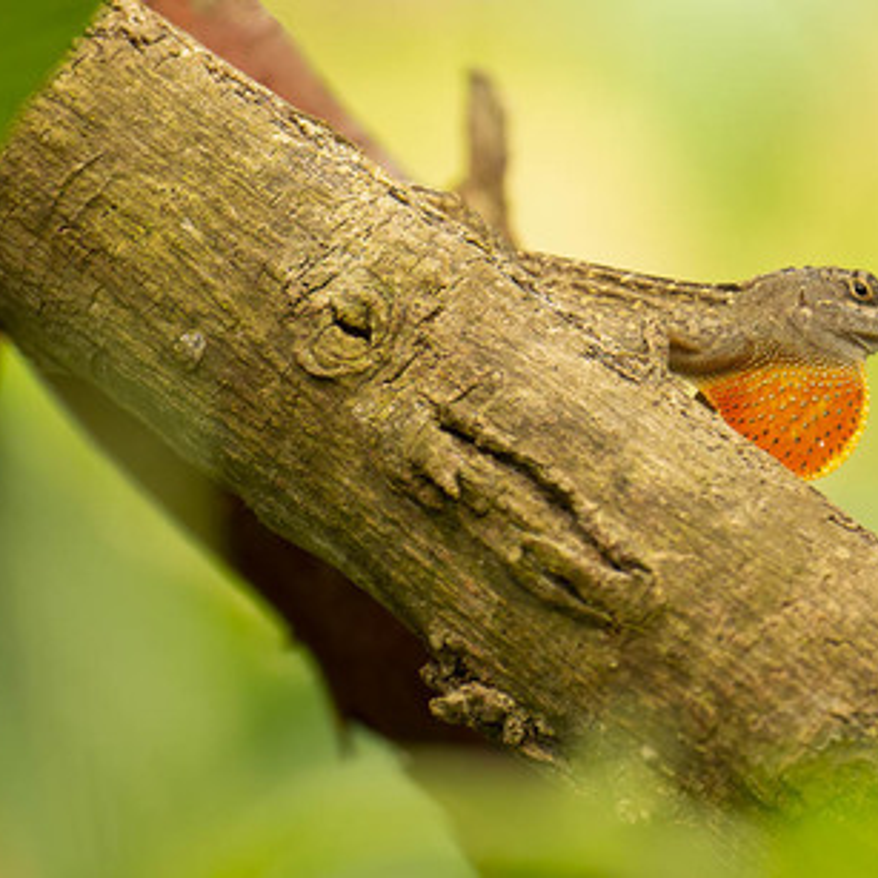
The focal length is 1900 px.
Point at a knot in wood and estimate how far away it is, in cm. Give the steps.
Location: (344, 327)
Opposite edges: (313, 373), (373, 278)
Size in pixels = sqrt((373 - 313)^2 + (373 - 278)^2) = 112 px
Actual size ≈ 1.1 cm
Distance from the camera = focal length * actual size / size in pixels = 1900 * 1.1 / 112 = 18.7 cm
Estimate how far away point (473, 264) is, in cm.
19.2
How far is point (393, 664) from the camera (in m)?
0.267
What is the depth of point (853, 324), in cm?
25.9
